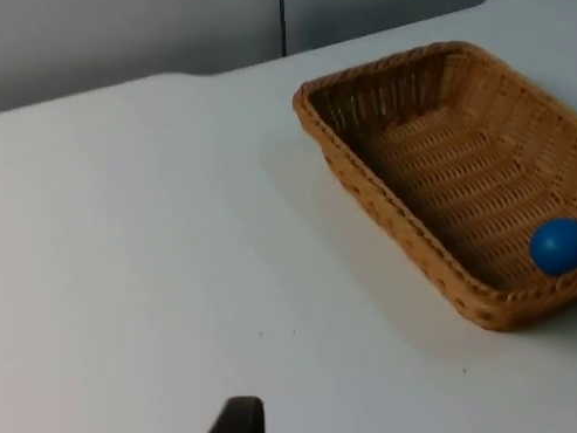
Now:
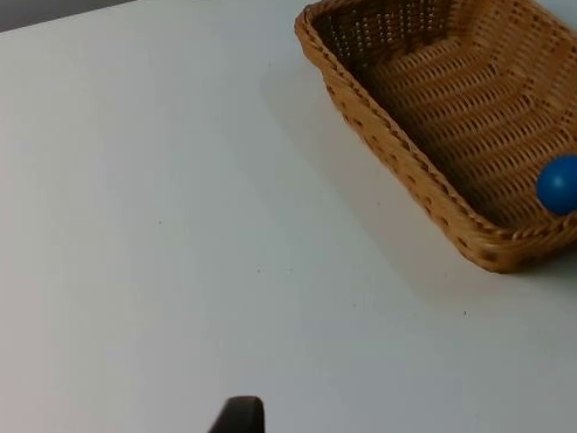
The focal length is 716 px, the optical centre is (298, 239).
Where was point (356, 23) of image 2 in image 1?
[351, 98]
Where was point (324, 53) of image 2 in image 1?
[321, 126]
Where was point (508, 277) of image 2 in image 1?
[506, 336]
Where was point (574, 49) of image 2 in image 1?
[560, 118]
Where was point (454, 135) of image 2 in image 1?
[449, 200]
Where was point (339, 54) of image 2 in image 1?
[336, 126]
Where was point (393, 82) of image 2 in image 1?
[389, 151]
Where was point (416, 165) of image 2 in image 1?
[411, 231]
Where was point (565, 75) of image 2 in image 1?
[553, 142]
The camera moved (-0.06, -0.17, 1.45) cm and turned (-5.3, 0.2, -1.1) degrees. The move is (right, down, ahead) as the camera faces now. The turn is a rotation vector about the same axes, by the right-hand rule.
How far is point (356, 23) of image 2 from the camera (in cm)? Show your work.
Match in image 1: (351, 98)
Lens distortion: small
With the camera's turn undone = (351, 98) rotated by (5.3, -0.2, 1.1) degrees = (353, 29)
Shift in y = 29 - 23 = 6 px, too small to triangulate
Depth ≈ 60.5 cm
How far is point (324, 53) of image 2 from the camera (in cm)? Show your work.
Match in image 1: (321, 126)
Lens distortion: small
With the camera's turn undone = (321, 126) rotated by (5.3, -0.2, 1.1) degrees = (322, 57)
Shift in y = 57 - 53 = 4 px, too small to triangulate
Depth ≈ 54.6 cm
